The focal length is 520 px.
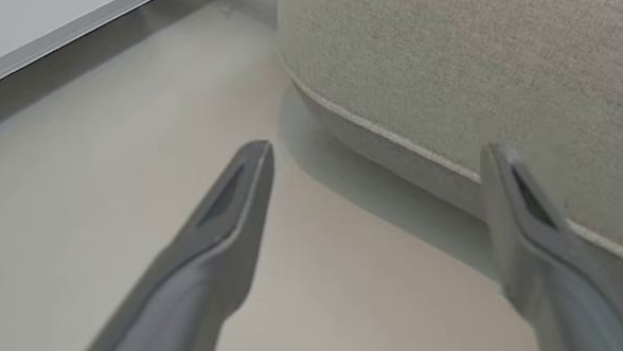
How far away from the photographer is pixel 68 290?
0.42 meters

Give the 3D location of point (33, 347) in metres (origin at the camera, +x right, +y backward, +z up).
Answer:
(-0.198, -0.393, -0.122)

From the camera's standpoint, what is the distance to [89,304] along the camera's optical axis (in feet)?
1.36

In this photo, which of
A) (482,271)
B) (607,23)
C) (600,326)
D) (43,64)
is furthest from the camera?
(43,64)

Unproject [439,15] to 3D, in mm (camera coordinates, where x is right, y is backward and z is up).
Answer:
(77, -297, 96)

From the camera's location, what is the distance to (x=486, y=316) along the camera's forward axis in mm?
421

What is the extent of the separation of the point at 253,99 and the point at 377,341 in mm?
292

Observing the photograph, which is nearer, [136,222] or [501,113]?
[501,113]

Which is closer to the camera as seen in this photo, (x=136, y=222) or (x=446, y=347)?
(x=446, y=347)

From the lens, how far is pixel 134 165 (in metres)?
0.50

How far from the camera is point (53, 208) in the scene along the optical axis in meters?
0.47

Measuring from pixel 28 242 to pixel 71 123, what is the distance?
0.450ft

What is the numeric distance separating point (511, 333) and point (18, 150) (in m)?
0.47

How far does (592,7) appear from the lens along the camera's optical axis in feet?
0.81

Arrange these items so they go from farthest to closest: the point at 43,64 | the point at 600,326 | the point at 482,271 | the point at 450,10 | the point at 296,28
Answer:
the point at 43,64 > the point at 482,271 > the point at 296,28 > the point at 450,10 > the point at 600,326

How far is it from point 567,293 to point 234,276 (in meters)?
0.05

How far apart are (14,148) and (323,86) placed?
312mm

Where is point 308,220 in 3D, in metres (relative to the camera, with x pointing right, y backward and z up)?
(-0.001, -0.474, -0.039)

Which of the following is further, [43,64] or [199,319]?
[43,64]

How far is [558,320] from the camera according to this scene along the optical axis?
0.238 ft

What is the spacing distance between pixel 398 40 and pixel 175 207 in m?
0.26

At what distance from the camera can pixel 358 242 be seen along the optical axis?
46.2 centimetres

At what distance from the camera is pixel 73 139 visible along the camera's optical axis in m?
0.52
